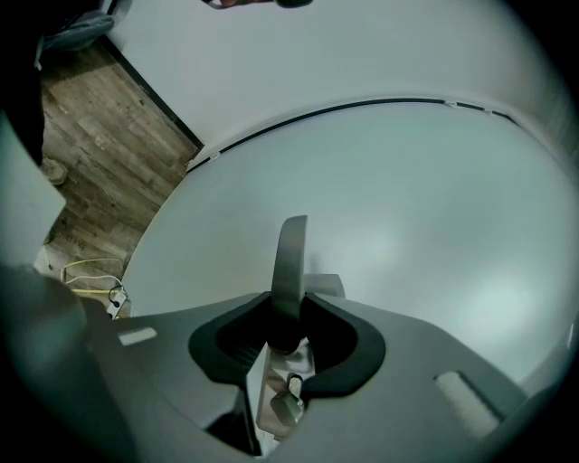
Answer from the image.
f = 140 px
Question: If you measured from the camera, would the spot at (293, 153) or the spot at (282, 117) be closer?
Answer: the spot at (293, 153)

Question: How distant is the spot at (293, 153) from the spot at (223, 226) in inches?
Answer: approximately 12.1 inches

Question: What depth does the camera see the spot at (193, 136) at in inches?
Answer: approximately 33.0 inches

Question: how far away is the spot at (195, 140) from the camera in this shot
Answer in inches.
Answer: approximately 34.3 inches

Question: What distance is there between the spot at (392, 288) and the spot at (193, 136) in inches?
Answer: approximately 56.0 inches

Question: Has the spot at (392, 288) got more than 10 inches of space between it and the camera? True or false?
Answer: false

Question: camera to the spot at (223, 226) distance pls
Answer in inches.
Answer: approximately 14.0 inches

